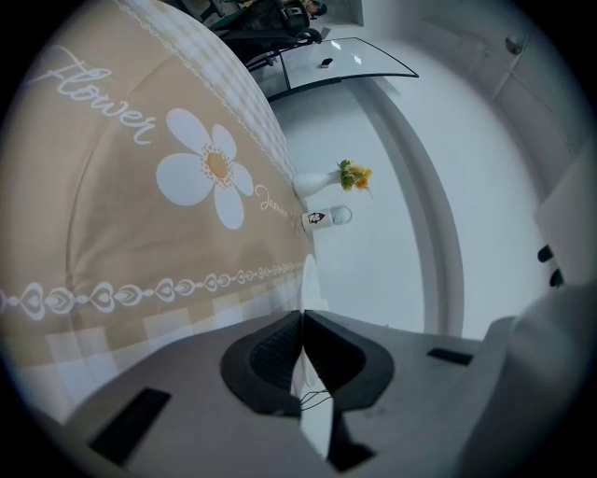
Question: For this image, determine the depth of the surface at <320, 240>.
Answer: 78.1 centimeters

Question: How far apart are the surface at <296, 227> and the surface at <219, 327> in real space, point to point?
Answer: 40.3 centimeters

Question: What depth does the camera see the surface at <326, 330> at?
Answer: 7.6 centimeters

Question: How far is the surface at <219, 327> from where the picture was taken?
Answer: 12.6 centimeters

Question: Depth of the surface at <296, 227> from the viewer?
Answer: 49.8 centimeters

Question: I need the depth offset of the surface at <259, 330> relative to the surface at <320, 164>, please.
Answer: -77.6 centimeters

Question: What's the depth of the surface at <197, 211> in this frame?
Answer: 13.2 centimeters

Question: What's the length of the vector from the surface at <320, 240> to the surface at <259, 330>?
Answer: 72.3 centimeters

